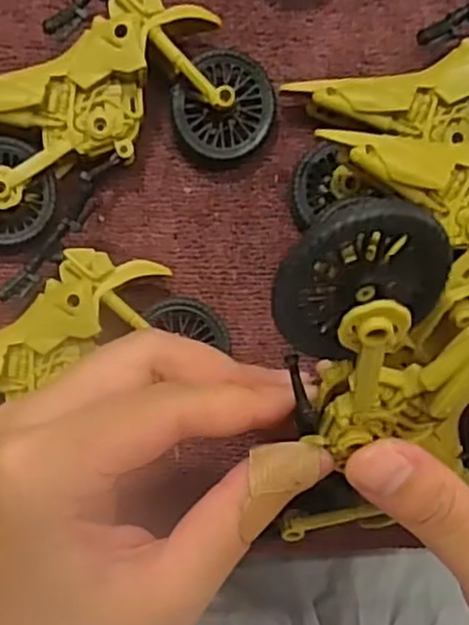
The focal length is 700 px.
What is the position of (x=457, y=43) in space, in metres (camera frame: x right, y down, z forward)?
(0.079, -0.094, 0.282)

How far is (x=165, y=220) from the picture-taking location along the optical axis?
0.27 meters

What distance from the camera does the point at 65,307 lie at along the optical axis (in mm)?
242

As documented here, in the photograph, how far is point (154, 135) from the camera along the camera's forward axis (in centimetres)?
27.5

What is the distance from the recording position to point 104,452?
0.16 m

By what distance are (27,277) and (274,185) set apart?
0.10 m

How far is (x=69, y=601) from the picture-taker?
15.6 cm

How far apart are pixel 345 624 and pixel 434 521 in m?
0.21

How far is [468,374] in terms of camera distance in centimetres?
15.5

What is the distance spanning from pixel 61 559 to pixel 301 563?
0.790 ft

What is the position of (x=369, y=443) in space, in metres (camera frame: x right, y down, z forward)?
(0.033, 0.033, 0.170)

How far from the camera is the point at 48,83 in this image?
0.26 metres

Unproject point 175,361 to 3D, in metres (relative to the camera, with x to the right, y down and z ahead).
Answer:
(-0.016, 0.014, 0.184)

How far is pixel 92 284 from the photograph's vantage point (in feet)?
0.80

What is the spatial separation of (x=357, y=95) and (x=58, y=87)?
10.4 cm

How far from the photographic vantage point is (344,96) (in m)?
0.27
